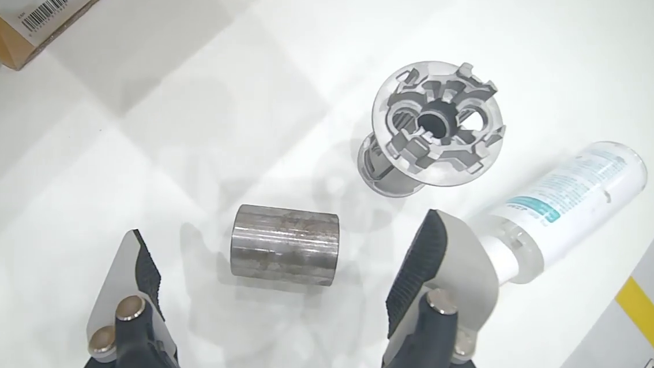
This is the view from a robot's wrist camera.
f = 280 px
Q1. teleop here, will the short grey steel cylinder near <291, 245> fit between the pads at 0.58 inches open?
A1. nope

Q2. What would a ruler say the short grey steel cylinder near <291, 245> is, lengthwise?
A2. 2.0 inches

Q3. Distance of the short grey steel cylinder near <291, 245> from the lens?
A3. 5.2 inches

